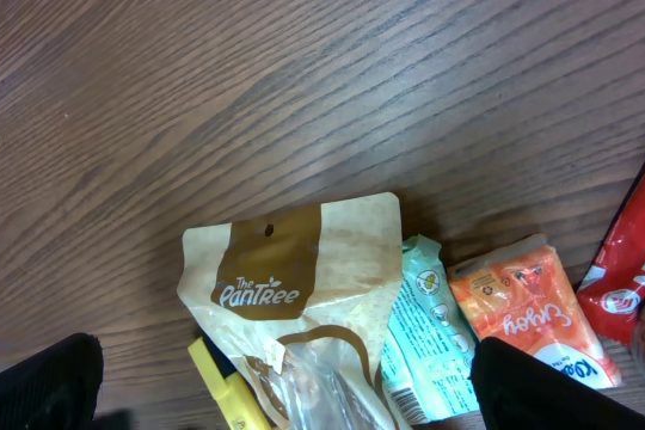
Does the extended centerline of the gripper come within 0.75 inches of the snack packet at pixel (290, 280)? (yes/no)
No
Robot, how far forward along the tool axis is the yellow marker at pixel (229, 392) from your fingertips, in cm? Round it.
About 11 centimetres
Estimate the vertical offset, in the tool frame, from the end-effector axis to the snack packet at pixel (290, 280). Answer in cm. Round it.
Down by 4 centimetres
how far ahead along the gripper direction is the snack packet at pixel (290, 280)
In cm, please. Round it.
About 10 centimetres
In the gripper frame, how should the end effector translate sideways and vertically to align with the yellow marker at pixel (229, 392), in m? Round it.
Left by 0.04 metres and down by 0.15 metres
